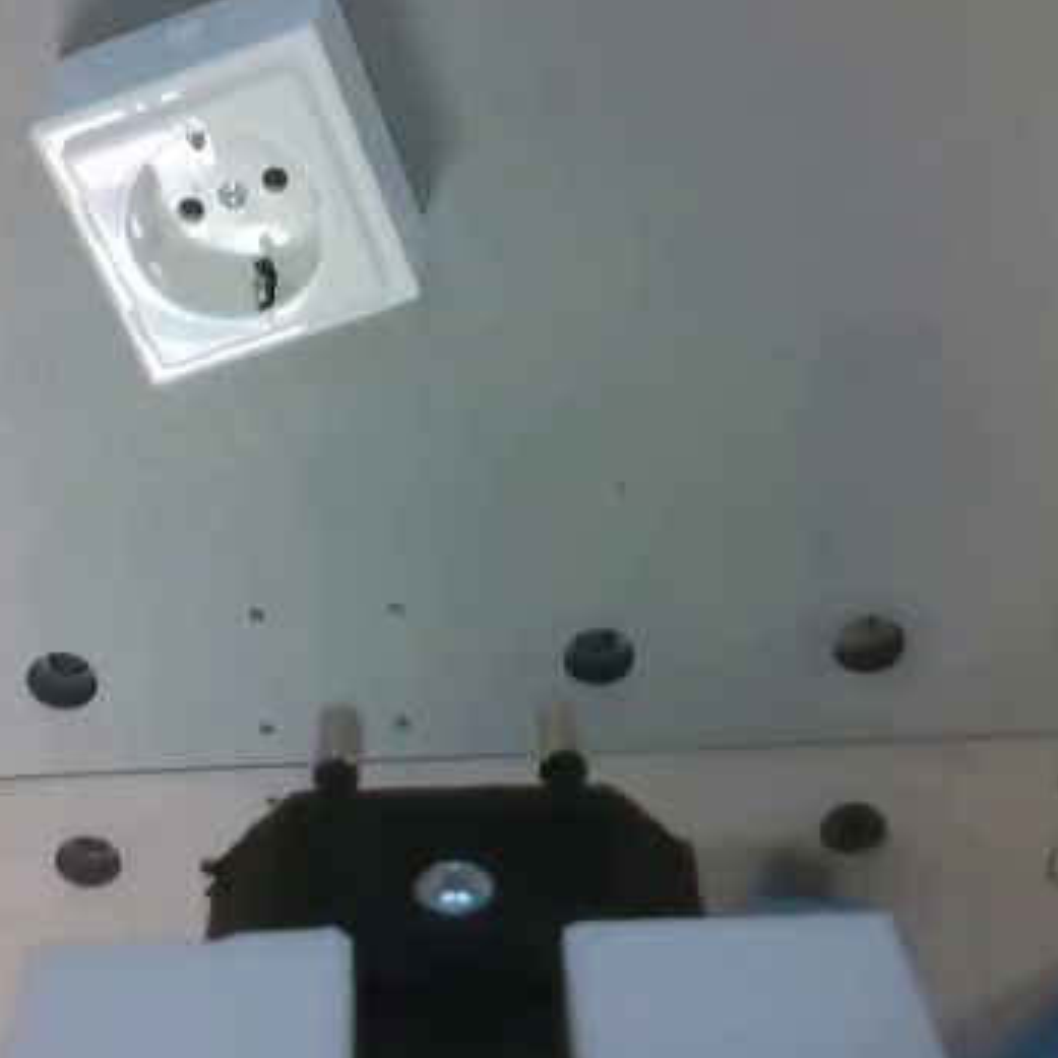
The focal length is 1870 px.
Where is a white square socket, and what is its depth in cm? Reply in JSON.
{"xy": [218, 153], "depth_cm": 37.8}
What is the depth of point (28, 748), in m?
0.494
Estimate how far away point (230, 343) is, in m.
0.385
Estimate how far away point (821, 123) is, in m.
0.414
